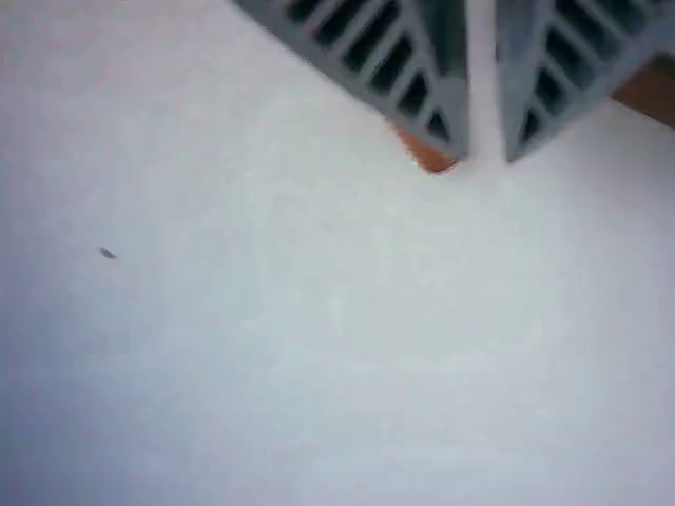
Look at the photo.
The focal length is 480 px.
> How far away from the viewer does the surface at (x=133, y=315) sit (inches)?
about 6.5 inches
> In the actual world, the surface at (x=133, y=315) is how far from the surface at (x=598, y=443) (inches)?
about 6.5 inches
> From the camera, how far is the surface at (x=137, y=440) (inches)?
about 6.0 inches
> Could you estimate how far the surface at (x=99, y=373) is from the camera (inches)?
about 6.2 inches
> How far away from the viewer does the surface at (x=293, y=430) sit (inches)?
about 6.2 inches
